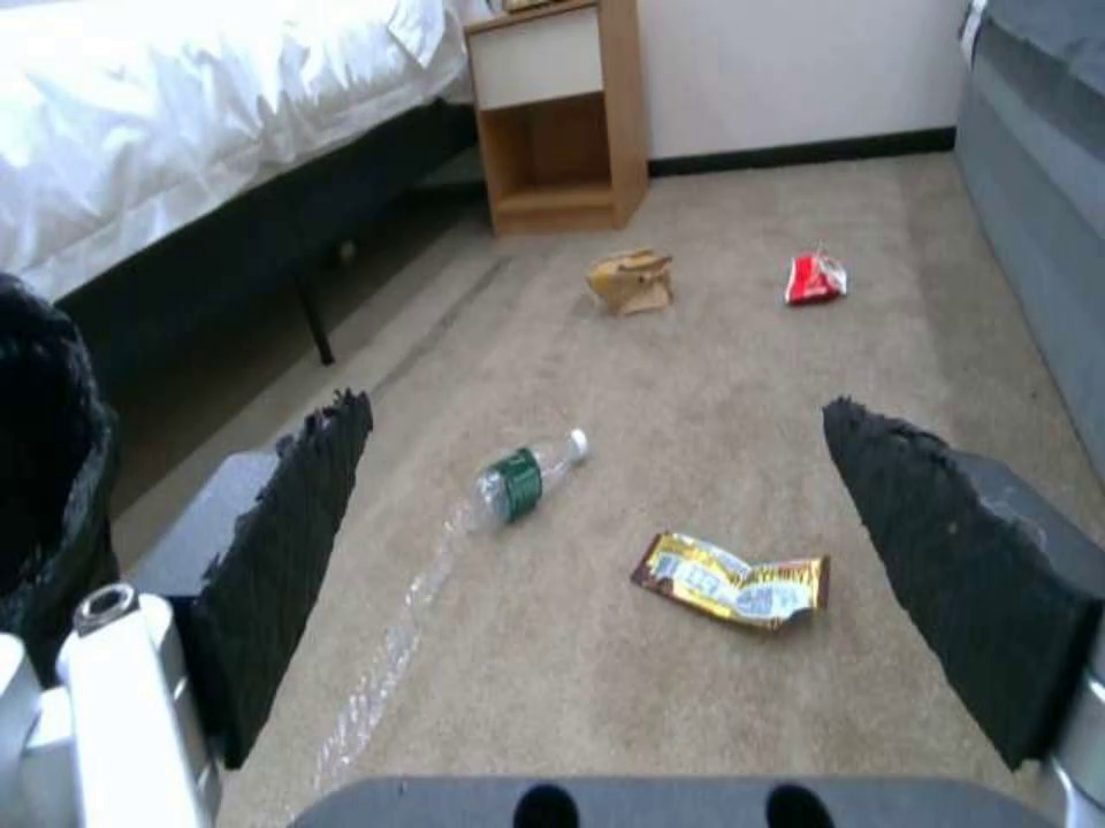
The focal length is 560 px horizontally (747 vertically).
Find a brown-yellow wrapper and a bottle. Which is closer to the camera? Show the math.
Brown-yellow wrapper: pixel (680, 567), depth ≈ 64.4 cm
Bottle: pixel (512, 484), depth ≈ 74.2 cm
Comparison: 64.4 < 74.2
Answer: brown-yellow wrapper
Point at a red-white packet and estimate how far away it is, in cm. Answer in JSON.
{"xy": [818, 277], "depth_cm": 107.8}
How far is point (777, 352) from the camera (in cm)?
96.3
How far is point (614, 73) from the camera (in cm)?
148.2
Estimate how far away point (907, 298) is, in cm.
101.4
